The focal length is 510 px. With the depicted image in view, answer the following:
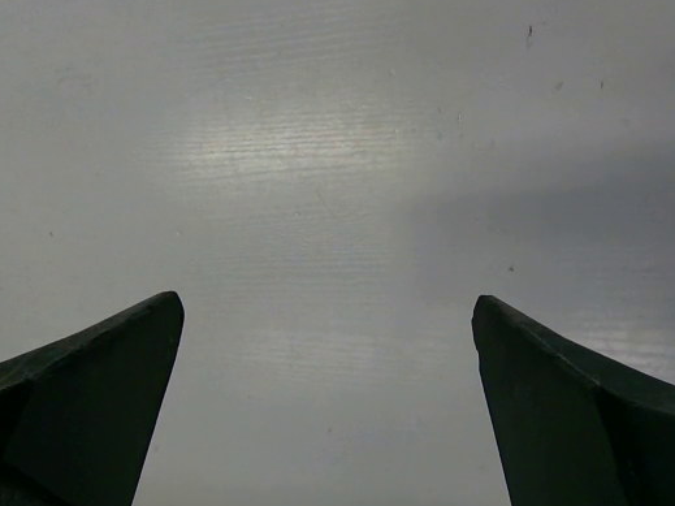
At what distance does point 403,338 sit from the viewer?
31.0 cm

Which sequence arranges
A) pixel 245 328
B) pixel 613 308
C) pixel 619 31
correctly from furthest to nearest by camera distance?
pixel 245 328, pixel 613 308, pixel 619 31

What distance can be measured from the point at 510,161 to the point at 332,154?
0.098 meters

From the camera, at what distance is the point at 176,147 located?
0.321 meters

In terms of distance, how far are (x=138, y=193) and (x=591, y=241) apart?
277 mm

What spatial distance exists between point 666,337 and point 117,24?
364 millimetres

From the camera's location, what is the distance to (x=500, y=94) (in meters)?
0.259

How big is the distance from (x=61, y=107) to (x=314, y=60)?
0.591 ft

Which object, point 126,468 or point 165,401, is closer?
point 126,468

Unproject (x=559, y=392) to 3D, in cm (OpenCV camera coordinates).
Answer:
(3.8, 2.4, 8.7)

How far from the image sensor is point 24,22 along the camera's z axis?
0.330 meters

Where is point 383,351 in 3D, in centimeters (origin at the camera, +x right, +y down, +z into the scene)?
(2.8, 6.1, 31.6)

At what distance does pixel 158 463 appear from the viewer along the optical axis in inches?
15.61

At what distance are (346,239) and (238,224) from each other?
7.1 centimetres

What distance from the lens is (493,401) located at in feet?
0.424

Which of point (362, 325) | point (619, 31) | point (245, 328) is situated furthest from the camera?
point (245, 328)

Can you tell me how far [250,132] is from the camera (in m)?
0.304

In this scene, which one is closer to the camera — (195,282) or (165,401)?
(195,282)

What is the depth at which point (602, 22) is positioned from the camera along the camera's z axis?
0.781 ft

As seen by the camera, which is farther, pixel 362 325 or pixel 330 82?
pixel 362 325

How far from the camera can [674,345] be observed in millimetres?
266

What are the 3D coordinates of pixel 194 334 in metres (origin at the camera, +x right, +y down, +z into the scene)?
(-0.099, 0.056, 0.355)

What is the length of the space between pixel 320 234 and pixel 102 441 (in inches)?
8.34
